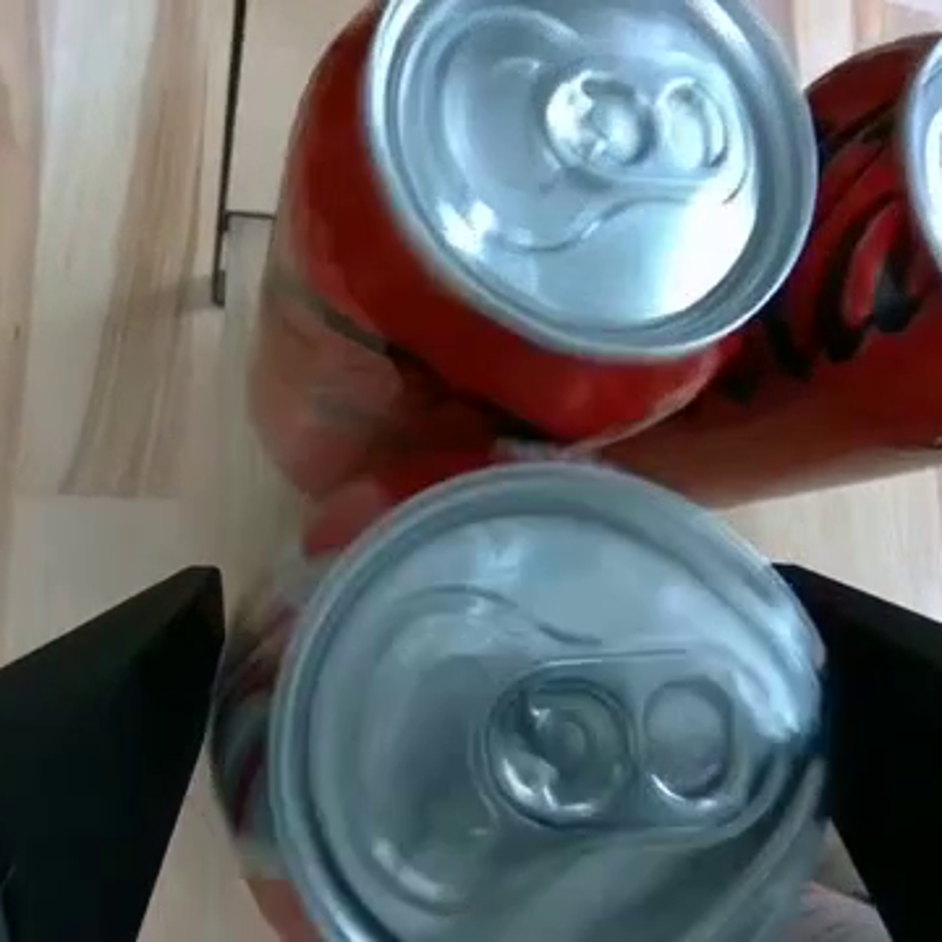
Tell me the distance from the viewpoint to the red can located at 529,694. I need it in inches. A rough figure will do. Don't use digits.
=> Three inches
